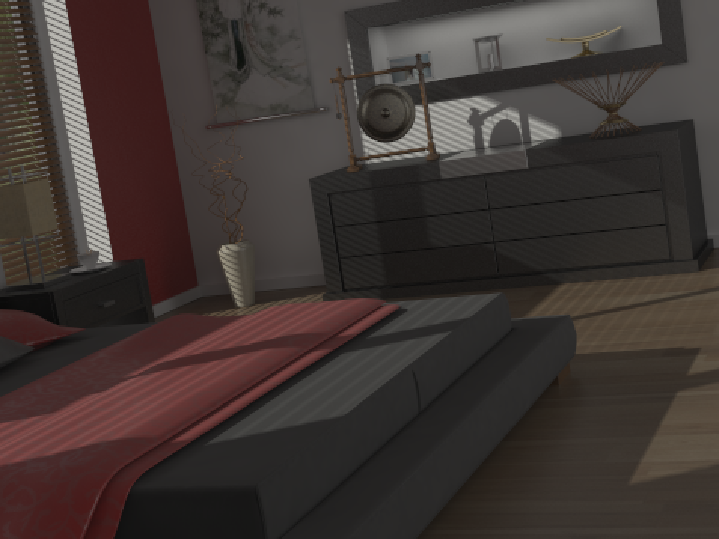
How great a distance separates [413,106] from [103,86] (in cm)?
155

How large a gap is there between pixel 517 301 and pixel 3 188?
2.18 metres

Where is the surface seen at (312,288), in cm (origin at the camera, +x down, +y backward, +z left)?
(10, -697, 25)

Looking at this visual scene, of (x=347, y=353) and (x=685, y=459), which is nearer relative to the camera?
(x=685, y=459)

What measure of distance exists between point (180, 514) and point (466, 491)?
93 cm

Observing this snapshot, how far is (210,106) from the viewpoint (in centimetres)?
706

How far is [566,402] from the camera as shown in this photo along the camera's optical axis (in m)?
4.00

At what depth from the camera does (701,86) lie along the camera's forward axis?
617cm

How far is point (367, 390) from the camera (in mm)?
3192

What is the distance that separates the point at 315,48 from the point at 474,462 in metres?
3.88

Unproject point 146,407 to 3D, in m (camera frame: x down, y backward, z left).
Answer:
(0.33, -3.14, 0.50)

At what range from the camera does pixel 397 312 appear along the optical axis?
416 cm

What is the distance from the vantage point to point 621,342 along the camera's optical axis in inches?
184

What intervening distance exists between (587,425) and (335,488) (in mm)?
1084

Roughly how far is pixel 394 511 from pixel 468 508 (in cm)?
47

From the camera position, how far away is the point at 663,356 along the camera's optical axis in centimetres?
438

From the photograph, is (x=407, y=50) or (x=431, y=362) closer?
(x=431, y=362)

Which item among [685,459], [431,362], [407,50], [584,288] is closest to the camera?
[685,459]

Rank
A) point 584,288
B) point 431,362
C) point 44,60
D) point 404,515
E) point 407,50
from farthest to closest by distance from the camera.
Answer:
point 407,50
point 44,60
point 584,288
point 431,362
point 404,515

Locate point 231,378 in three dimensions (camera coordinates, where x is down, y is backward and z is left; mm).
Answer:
(273, -3327, 321)

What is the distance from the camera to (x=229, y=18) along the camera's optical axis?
272 inches

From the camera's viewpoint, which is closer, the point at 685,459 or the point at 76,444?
the point at 76,444

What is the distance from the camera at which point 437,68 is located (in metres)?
6.84
